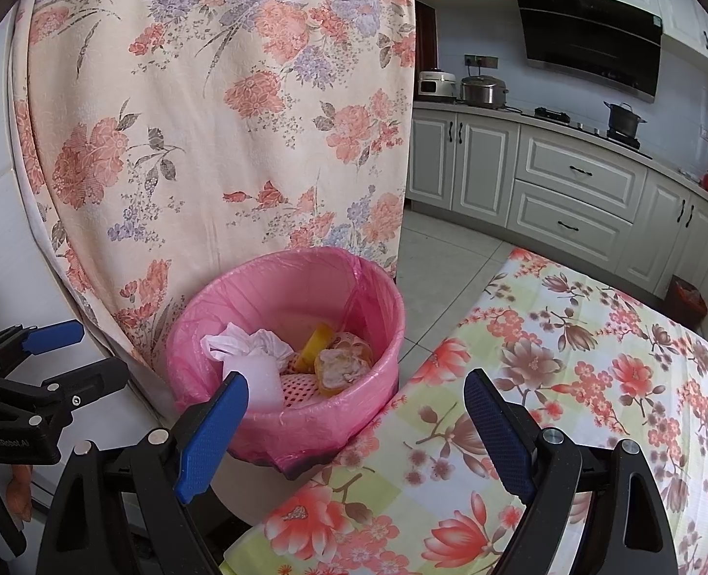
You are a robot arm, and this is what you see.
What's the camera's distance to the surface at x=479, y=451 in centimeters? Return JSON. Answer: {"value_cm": 22.4}
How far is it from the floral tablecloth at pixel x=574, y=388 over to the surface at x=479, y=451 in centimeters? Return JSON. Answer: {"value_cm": 14.1}
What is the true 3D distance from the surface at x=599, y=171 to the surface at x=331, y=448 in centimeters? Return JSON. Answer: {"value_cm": 164.2}
